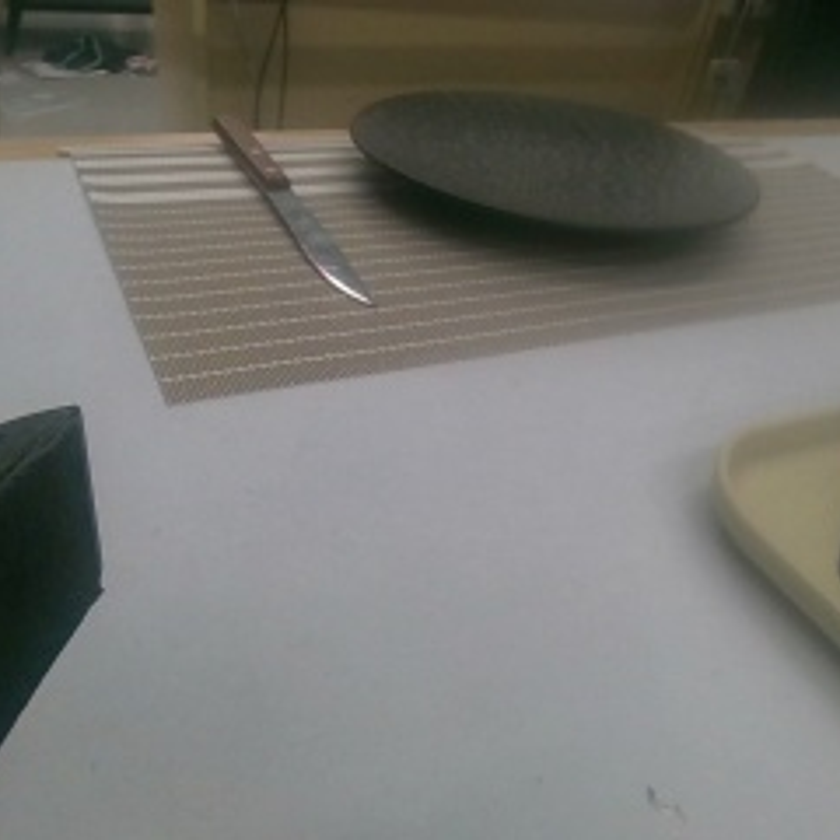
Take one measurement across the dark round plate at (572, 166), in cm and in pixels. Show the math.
Physical size: about 20.5 cm
Edges: (355, 121), (757, 201)
Apparent size = sqrt((757 - 355)^2 + (201 - 121)^2) = 410 px
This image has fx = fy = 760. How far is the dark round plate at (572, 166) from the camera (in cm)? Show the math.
Distance from the camera = focal length * physical size / apparent size = 760 * 20.5 / 410 = 38.0 cm
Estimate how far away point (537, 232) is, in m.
0.356
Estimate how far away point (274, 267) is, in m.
0.298
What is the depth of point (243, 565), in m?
0.178
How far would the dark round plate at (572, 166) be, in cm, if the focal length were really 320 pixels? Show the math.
Distance from the camera = focal length * physical size / apparent size = 320 * 20.5 / 410 = 16.0 cm
